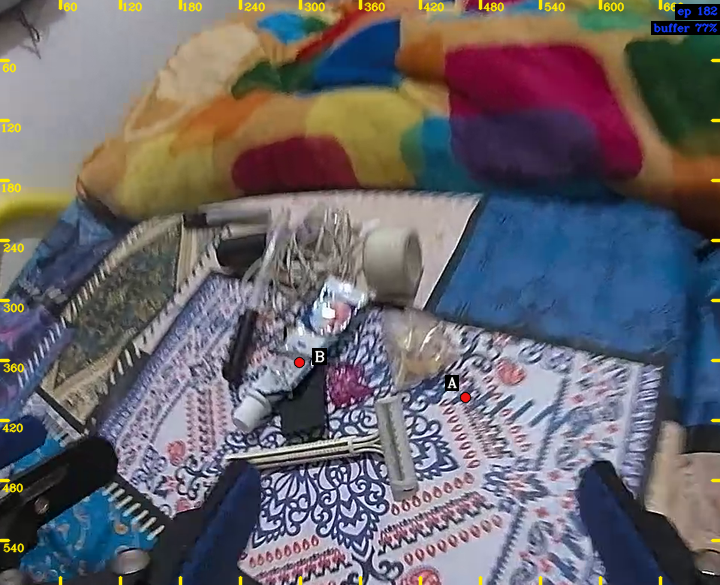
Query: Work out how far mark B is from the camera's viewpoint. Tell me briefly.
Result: Looks like 24.9 centimetres.
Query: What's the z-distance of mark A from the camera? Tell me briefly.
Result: Estimated at 21.5 centimetres.
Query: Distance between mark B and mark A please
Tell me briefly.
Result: About 9.1 centimetres apart.
